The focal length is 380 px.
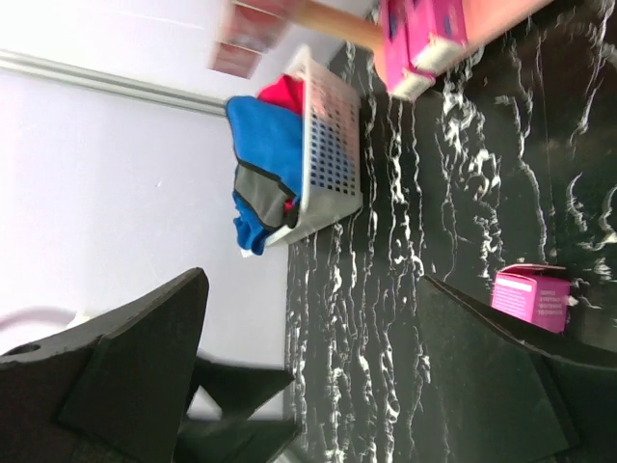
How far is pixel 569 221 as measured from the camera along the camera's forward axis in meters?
0.266

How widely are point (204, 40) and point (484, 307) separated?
70.3 centimetres

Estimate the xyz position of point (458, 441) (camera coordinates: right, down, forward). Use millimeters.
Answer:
(41, 58, 106)

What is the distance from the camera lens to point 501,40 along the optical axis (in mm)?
337

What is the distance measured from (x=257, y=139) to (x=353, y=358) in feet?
1.133

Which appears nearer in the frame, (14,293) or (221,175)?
(14,293)

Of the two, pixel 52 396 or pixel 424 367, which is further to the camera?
pixel 424 367

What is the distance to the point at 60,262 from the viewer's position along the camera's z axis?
706 mm

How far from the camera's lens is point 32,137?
71.4cm

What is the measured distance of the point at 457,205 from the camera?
36.8cm

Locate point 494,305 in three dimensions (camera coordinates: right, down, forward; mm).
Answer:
(132, 51, 273)

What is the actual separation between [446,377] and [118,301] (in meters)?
0.755

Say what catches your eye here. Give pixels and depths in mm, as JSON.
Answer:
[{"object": "white bin", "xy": [334, 164], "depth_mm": 509}]

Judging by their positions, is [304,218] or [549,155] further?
[304,218]

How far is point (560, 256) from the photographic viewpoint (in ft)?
0.883

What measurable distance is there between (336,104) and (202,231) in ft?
1.397

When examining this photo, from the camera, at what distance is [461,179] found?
0.367 metres

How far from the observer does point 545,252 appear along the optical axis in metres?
0.280
